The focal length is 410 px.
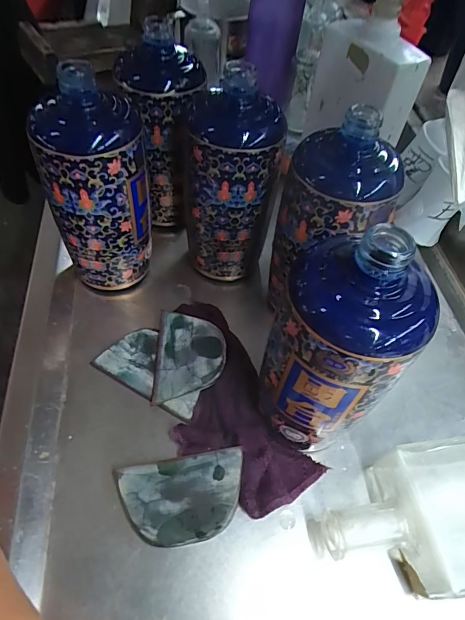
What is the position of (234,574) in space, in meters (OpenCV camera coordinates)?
(0.002, 0.175, 0.273)

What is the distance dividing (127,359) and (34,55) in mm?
550

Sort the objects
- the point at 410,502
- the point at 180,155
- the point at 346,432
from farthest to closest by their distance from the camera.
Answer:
the point at 180,155, the point at 346,432, the point at 410,502

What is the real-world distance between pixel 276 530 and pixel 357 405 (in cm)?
11.9

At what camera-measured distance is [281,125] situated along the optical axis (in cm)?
32.3

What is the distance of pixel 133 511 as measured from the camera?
11.08 inches

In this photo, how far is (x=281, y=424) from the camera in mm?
292

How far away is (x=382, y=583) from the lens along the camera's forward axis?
0.282 meters

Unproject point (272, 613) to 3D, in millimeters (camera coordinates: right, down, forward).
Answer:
(26, 194, 263)

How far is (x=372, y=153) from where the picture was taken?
0.284m

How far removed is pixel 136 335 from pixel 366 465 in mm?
219

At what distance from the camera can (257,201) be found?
344mm

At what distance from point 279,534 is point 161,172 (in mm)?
328

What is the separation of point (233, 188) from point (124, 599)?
296mm

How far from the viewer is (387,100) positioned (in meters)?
0.393

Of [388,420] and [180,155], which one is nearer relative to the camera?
[388,420]

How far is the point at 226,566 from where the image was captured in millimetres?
274

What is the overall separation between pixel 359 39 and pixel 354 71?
29 mm

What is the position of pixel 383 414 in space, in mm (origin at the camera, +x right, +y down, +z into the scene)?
(128, 88, 347)

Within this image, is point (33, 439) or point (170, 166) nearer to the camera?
point (33, 439)

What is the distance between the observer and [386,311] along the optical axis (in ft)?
0.686

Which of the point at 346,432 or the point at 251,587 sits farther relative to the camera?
the point at 346,432

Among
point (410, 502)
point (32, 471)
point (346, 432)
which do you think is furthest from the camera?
point (346, 432)
